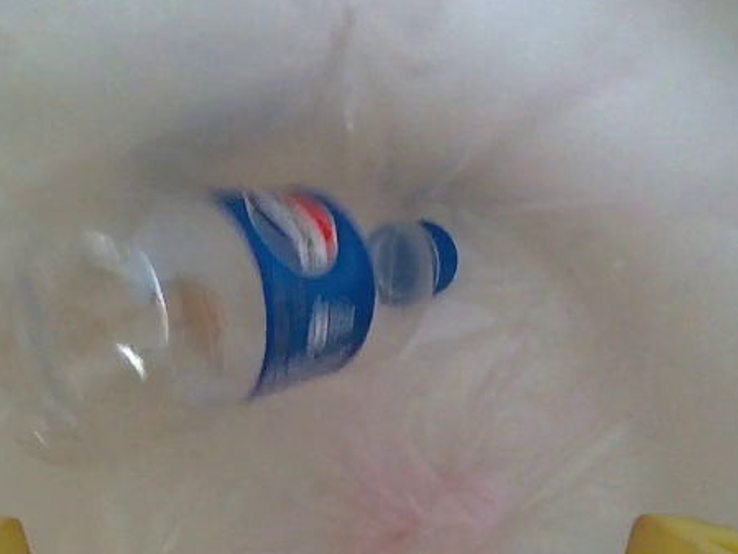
1. Where along the depth axis is pixel (x=288, y=497), counting from the camera?
24.1 cm
2. At what distance from the camera does pixel (x=485, y=531) appear?
24.1 cm
3. How far is pixel (x=255, y=102) from where the picture was taken?
26.9 cm
4. What is the depth value of pixel (x=27, y=293)?
24.7 cm
5. What distance is there between pixel (x=457, y=443) and pixel (x=595, y=475)?
5.3 cm
6. Tell me how far into the scene pixel (x=701, y=291) sits, measured from the camera.
26.2 cm
